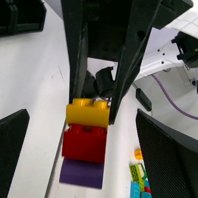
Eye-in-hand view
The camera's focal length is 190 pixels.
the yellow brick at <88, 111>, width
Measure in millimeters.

21

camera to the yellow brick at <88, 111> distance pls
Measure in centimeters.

14.0

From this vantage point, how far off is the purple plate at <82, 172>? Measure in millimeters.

136

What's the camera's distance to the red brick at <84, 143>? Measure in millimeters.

136

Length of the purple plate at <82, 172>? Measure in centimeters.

3.1

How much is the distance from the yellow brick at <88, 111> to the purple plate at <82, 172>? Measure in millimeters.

45

